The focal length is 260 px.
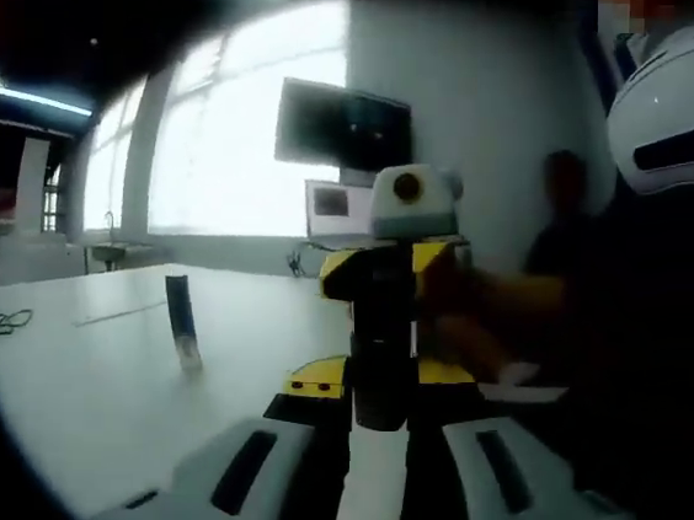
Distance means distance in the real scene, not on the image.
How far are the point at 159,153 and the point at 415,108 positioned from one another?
6.688 feet

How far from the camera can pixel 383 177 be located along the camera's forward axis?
0.21 m

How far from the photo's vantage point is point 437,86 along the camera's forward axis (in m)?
1.04

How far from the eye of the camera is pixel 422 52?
1.04 m

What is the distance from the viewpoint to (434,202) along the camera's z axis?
19.8 centimetres

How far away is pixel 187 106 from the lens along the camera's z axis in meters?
1.55

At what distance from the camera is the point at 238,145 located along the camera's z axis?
1.44 m

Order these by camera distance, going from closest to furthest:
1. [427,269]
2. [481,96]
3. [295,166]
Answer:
1. [427,269]
2. [481,96]
3. [295,166]

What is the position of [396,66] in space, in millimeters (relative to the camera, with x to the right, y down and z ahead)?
(250, -1035, 1103)

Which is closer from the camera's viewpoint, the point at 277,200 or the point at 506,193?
the point at 506,193

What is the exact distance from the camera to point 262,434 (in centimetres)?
5.8

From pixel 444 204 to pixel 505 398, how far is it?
312 mm

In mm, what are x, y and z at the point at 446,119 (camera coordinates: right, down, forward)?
(466, -669, 1053)

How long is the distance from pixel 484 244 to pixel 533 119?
712mm

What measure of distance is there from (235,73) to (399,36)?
46.34 inches

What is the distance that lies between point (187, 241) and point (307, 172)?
3.375ft

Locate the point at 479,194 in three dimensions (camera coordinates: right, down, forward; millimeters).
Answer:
(598, -292, 1048)

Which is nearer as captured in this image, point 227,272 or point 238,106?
point 227,272

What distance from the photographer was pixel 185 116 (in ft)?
5.12

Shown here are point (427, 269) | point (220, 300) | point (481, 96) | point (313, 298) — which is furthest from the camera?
point (481, 96)

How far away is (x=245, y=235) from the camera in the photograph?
1462mm

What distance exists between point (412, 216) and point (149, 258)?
198.9 centimetres

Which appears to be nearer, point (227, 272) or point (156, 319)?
point (156, 319)
